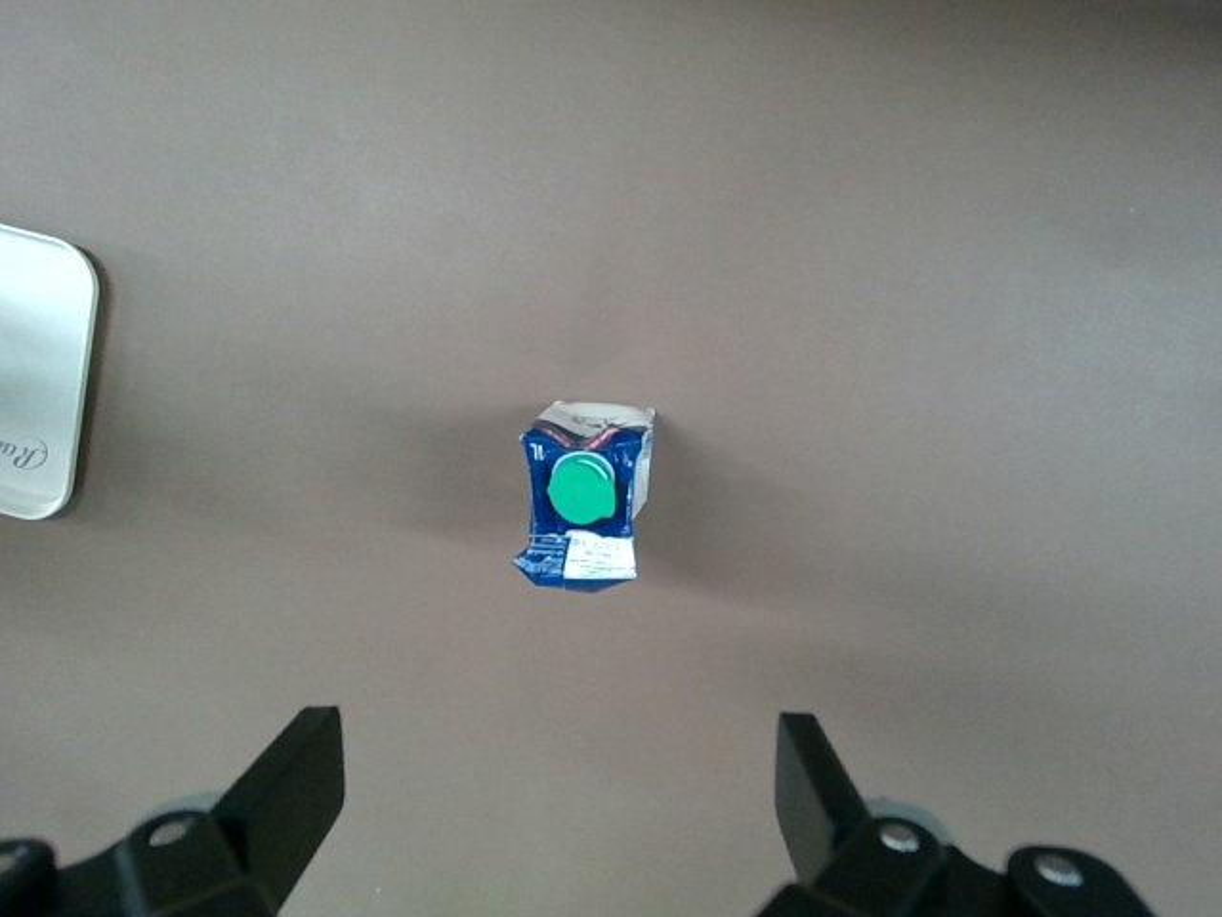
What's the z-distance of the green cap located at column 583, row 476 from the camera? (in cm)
33.7 cm
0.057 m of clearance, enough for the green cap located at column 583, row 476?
yes
